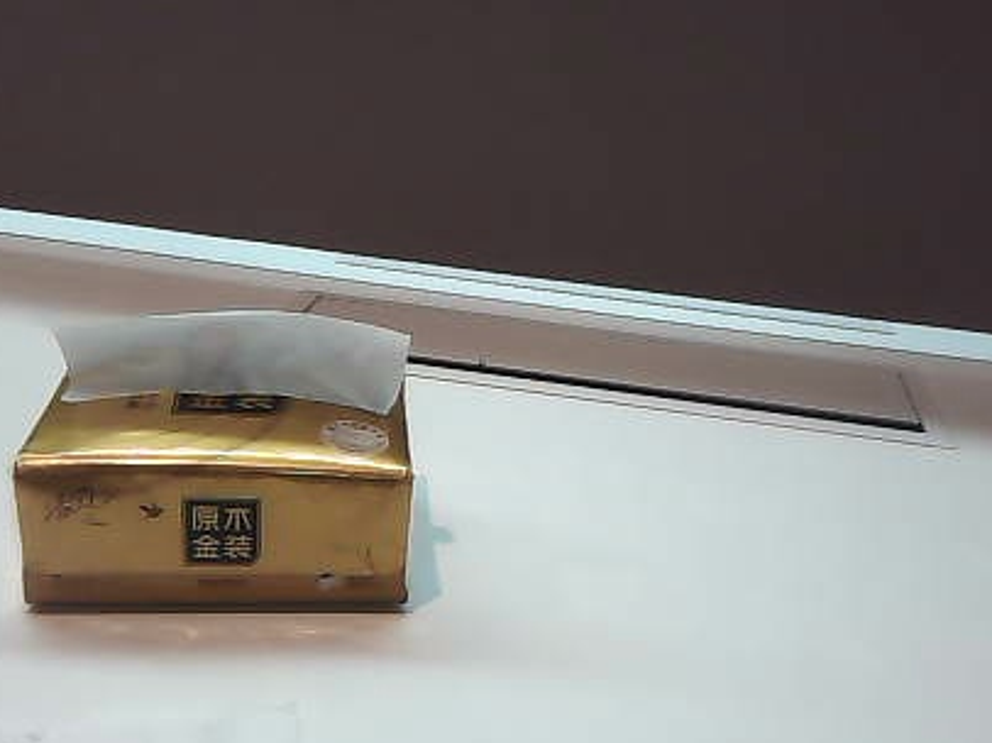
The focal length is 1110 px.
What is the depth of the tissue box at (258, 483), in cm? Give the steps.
True size ≈ 13.2 cm
Endpoints: (15, 476), (411, 488)
Size in pixels = √((411 − 15)² + (488 − 476)²) = 396 px
Depth = focal length × true size / size in pixels = 1110 × 13.2 / 396 = 37.0 cm
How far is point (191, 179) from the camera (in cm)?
73.3
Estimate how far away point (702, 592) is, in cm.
44.5
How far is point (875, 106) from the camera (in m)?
0.653
